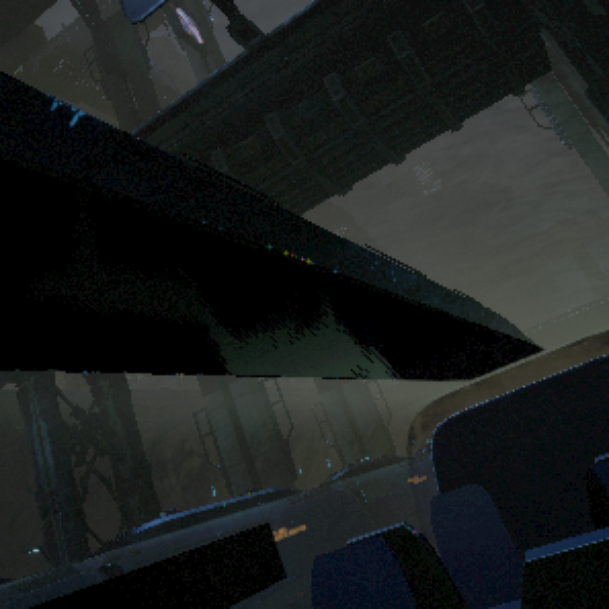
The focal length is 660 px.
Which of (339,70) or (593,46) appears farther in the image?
(339,70)

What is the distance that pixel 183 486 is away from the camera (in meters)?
39.6

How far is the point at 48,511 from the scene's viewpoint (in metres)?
14.3

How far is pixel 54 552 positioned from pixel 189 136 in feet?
30.1

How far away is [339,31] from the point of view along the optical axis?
11804mm

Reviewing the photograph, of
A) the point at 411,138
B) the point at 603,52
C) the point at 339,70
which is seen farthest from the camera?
the point at 411,138

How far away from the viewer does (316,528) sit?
1628 centimetres

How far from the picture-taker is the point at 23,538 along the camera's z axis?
93.2ft

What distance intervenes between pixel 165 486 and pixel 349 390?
1274 centimetres

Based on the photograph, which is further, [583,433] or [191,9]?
[191,9]

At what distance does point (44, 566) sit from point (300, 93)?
24.9m

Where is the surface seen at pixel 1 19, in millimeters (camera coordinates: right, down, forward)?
(-14573, -13668, 28259)

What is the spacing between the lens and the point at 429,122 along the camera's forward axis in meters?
12.8

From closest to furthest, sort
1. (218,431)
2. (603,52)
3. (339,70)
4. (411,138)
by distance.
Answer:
(603,52) < (339,70) < (411,138) < (218,431)

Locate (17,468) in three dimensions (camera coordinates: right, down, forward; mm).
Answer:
(-13045, 7305, 29429)

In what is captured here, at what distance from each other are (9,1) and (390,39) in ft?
79.2

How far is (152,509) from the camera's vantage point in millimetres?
16248

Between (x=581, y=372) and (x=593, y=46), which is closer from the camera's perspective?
(x=581, y=372)

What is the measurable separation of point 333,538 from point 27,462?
20.0 metres

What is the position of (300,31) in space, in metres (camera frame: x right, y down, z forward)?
(-0.08, -5.09, 11.72)

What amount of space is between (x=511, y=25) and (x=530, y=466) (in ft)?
27.0

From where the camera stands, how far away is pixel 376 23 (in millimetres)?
11441

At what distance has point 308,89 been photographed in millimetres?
12230
